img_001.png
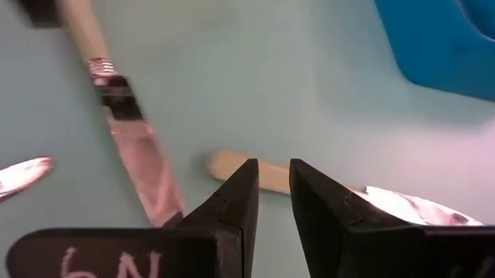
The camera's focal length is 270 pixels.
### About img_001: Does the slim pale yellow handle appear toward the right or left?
left

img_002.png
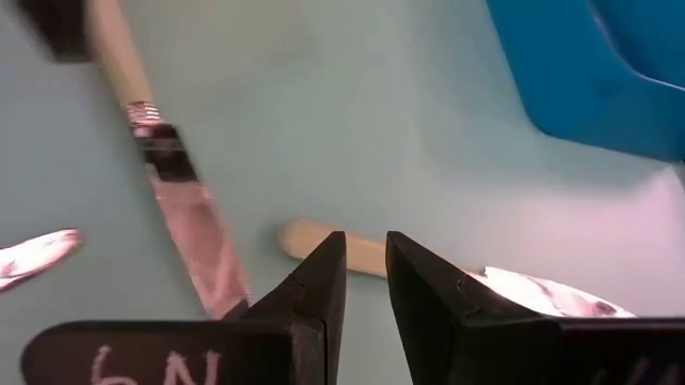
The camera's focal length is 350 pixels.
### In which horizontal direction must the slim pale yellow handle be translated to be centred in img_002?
right

